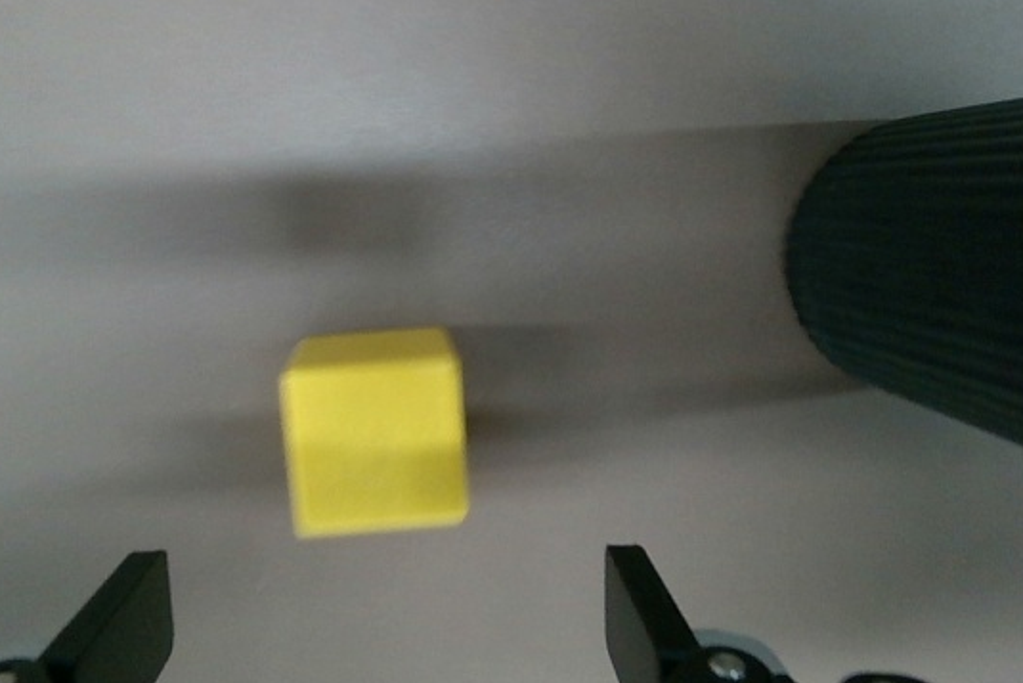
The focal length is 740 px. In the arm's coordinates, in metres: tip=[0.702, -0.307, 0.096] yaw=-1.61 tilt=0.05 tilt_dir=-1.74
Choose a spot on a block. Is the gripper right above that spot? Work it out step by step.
Block: pixel (375, 431)
Going straight down, the gripper lands at: (389, 476)
Offset right in the picture: about -0.004 m
Offset up in the picture: about 0.013 m
Picture right, in the arm's axes = (cos(yaw), sin(yaw)) = (cos(-1.61), sin(-1.61)) = (-0.039, -0.999)
Picture up, in the arm's axes = (-sin(yaw), cos(yaw)) = (0.999, -0.039)
Move = offset right * picture right + offset up * picture up = -0.004 * (-0.039, -0.999) + 0.013 * (0.999, -0.039) = (0.013, 0.003) m
Target = tip + move = (0.702, -0.307) + (0.013, 0.003) = (0.715, -0.304) m
Length of the move = sqrt(0.013^2 + 0.003^2) = 0.013 m
Lined up (within 0.02 m)? 0.013 < 0.02, so yes
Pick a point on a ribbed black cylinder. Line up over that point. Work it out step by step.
Ribbed black cylinder: pixel (939, 270)
Going straight down, the gripper lands at: (389, 476)
Offset right in the picture: about 0.146 m
Offset up in the picture: about 0.060 m
Picture right, in the arm's axes = (cos(yaw), sin(yaw)) = (cos(-1.61), sin(-1.61)) = (-0.039, -0.999)
Picture up, in the arm's axes = (-sin(yaw), cos(yaw)) = (0.999, -0.039)
Move = offset right * picture right + offset up * picture up = 0.146 * (-0.039, -0.999) + 0.060 * (0.999, -0.039) = (0.054, -0.148) m
Target = tip + move = (0.702, -0.307) + (0.054, -0.148) = (0.756, -0.455) m
Length of the move = sqrt(0.054^2 + (-0.148)^2) = 0.158 m
Lined up before moving (within 0.02 m)? 0.158 >= 0.02, so no
